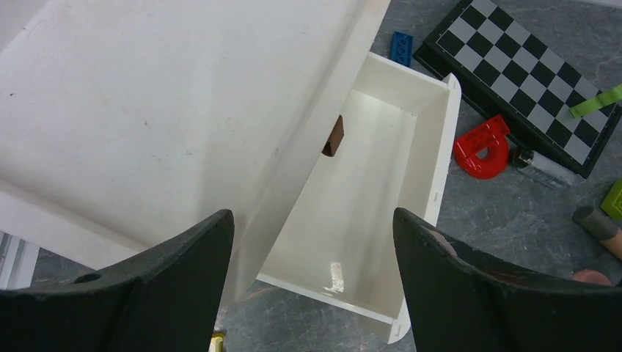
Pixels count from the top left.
Laterally, the blue brick lies away from the gripper tips by 14.3 centimeters to the right.
The blue brick lies ahead of the gripper tips, along the gripper axis, by 40.5 centimeters.
